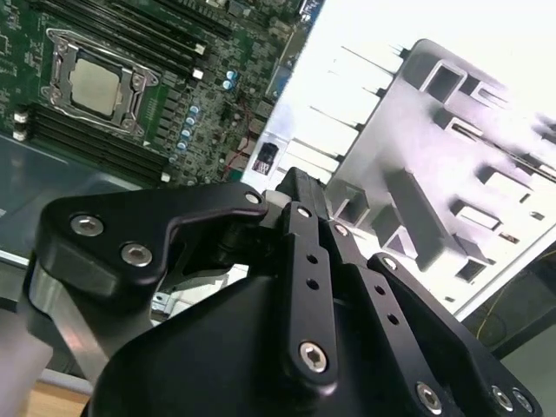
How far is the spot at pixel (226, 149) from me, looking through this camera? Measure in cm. 35.8 cm
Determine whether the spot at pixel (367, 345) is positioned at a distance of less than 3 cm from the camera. no
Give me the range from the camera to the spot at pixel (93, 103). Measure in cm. 32.9 cm
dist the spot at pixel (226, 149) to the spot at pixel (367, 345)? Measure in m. 0.300 m
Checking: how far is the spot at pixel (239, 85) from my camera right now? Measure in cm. 32.3 cm
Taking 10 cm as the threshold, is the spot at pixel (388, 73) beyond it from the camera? yes
